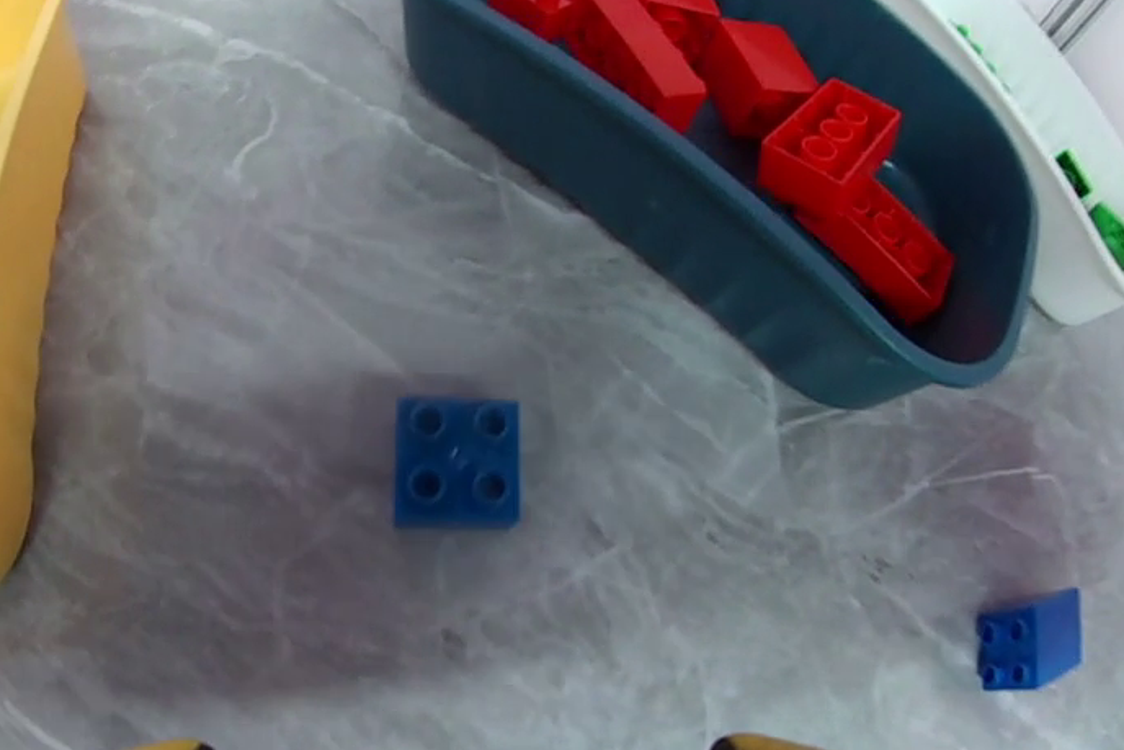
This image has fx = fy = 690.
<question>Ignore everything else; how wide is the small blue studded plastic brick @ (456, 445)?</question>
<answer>3.1 cm or so.</answer>
